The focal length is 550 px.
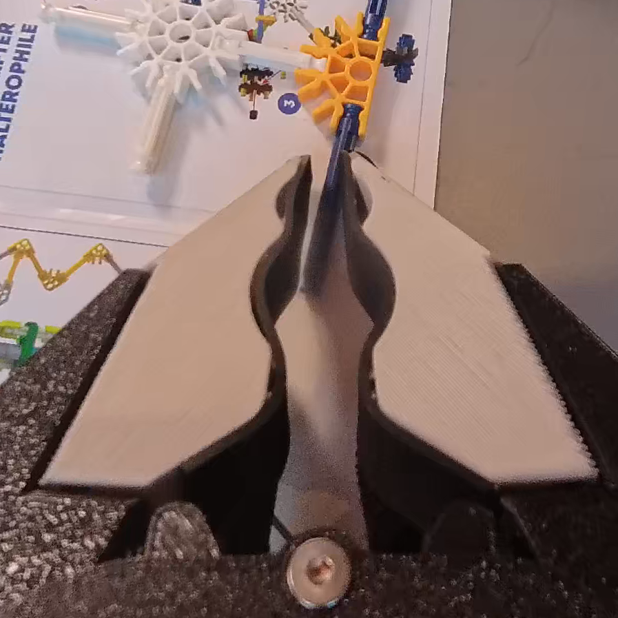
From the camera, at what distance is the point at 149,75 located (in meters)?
0.15

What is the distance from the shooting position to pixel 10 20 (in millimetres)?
162

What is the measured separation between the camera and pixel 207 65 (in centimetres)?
15.6

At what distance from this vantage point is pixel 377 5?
152mm

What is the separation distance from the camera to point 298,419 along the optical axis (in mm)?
150

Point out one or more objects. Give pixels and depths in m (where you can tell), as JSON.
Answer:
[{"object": "short blue rod", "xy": [337, 153]}, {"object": "orange connector", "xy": [344, 71], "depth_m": 0.150}, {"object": "white snowflake connector", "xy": [179, 39], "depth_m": 0.157}]

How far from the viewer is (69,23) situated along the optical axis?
16.1cm

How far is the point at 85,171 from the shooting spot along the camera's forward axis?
15.8 centimetres

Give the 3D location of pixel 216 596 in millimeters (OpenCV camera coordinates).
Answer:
(-8, 25, 56)

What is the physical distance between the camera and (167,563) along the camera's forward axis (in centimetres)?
5.8

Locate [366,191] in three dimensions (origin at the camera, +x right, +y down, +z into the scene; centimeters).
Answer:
(1.3, -2.7, 11.7)
